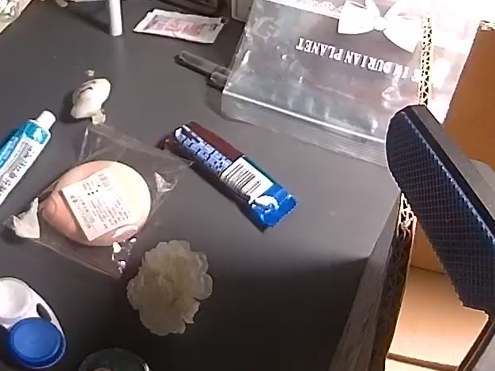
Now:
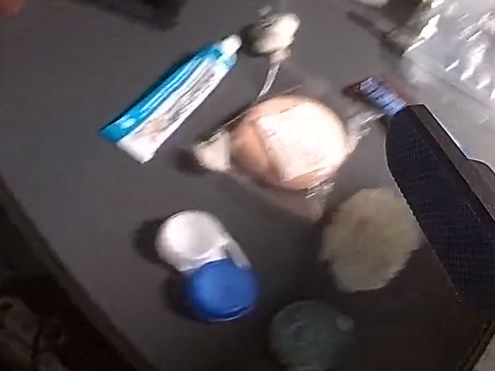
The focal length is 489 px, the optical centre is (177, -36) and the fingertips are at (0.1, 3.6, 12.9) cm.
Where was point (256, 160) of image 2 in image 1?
[65, 225]
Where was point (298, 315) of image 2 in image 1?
[102, 361]
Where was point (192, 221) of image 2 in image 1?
[8, 286]
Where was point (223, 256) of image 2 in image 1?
[35, 314]
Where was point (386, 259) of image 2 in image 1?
[179, 307]
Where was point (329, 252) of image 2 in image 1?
[135, 303]
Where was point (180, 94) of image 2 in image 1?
[3, 172]
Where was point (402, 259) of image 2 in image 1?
[193, 306]
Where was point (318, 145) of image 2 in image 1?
[119, 205]
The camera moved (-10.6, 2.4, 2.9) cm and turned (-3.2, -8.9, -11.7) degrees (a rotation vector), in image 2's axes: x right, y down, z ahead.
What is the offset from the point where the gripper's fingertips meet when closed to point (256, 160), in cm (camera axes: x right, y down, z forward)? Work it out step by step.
In image 1: (65, 225)
Lens distortion: too large to triangulate
Depth by eye: about 26.7 cm
Right of the camera: about 4.6 cm
Down from the camera: about 11.5 cm
Offset = (right, down, depth) - fingertips = (4.6, 11.5, 26.7) - (0.1, 3.6, 12.9) = (4.5, 7.9, 13.8) cm
Between the fingers? no
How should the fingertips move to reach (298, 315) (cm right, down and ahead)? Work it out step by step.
In image 1: (102, 361)
Lens distortion: too large to triangulate
Depth by eye: about 17.9 cm
Right of the camera: about 5.6 cm
Down from the camera: about 16.3 cm
Offset = (right, down, depth) - fingertips = (5.6, 16.3, 17.9) - (0.1, 3.6, 12.9) = (5.5, 12.7, 5.0) cm
Between the fingers? no
